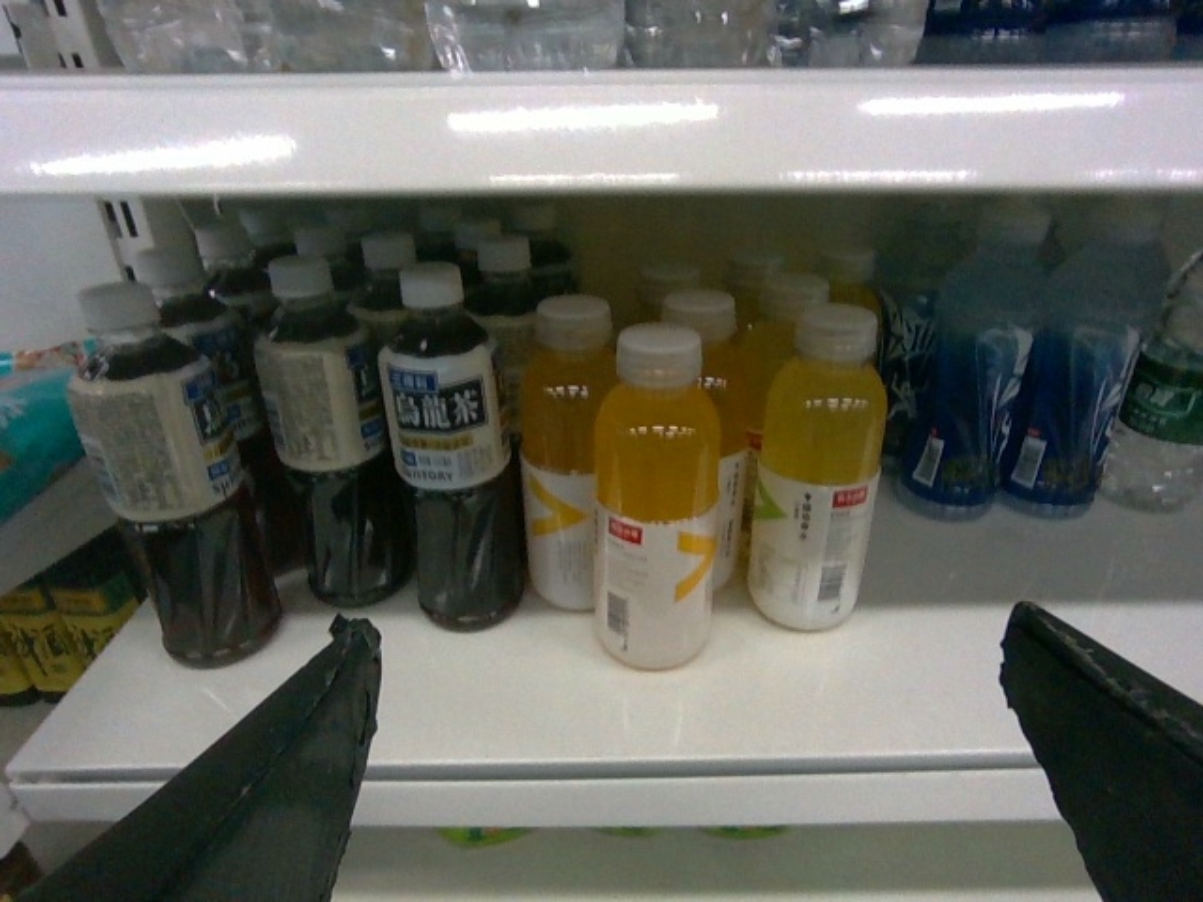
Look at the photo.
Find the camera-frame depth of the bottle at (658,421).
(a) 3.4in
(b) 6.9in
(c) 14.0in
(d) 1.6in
(c)

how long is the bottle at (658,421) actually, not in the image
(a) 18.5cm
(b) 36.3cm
(a)

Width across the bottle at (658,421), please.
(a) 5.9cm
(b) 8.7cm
(a)

